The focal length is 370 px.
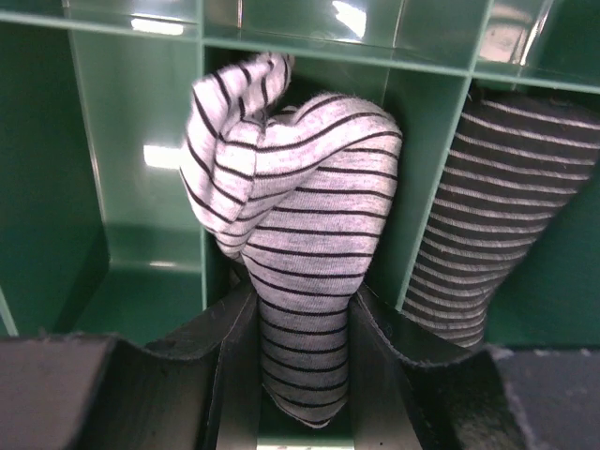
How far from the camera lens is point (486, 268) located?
11.9 centimetres

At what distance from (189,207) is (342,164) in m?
0.094

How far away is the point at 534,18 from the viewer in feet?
0.436

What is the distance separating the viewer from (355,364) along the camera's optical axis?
102mm

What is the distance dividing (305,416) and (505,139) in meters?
0.100

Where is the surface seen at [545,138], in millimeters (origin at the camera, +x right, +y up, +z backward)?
(61, 24, -94)

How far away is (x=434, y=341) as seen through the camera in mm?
76

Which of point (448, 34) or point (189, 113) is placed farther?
point (189, 113)

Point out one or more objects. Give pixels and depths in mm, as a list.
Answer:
- darker striped roll [497, 216]: 108 mm
- underwear [300, 216]: 99 mm
- green tray [141, 169]: 156 mm

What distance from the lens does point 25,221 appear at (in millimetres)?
113

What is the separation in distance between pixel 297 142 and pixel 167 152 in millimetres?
85

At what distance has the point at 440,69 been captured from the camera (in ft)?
0.264

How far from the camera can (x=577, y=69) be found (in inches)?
4.70

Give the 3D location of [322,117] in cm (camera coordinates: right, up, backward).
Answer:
(0.4, 2.8, -9.2)

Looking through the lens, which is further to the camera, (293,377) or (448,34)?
(293,377)

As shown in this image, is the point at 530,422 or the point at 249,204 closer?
the point at 530,422

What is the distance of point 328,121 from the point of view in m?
0.092

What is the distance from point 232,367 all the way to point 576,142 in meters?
0.103
